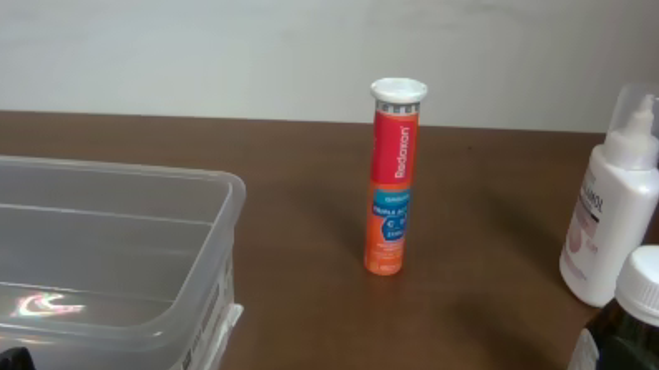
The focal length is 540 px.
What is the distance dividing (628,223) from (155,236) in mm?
285

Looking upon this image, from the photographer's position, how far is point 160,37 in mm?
582

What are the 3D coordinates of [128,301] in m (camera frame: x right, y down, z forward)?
(-0.134, 0.078, 0.352)

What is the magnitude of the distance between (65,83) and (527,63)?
0.519 metres

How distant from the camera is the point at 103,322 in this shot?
33.7cm

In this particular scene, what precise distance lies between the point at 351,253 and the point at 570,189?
0.227m

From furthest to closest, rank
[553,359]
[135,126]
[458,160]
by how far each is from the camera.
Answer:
1. [135,126]
2. [458,160]
3. [553,359]

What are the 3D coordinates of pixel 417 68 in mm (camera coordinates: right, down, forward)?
(93, -125, 584)

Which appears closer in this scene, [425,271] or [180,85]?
[425,271]

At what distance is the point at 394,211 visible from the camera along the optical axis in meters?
0.361

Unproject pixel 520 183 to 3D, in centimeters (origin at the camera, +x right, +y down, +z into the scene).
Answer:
(17.5, -0.2, 50.8)

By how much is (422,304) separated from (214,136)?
315mm

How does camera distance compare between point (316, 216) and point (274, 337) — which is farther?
point (316, 216)

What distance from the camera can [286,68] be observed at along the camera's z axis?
59.1 cm

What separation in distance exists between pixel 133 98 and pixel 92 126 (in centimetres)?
5.8

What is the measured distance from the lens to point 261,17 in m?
0.566

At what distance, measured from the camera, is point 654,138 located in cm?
32.5

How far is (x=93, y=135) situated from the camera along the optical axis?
0.577 meters

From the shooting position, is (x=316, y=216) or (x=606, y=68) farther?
(x=606, y=68)

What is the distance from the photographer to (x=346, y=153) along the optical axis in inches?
21.82

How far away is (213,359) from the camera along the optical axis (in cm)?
28.8

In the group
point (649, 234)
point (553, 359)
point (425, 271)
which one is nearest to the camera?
point (553, 359)

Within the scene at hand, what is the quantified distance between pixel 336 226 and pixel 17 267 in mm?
234
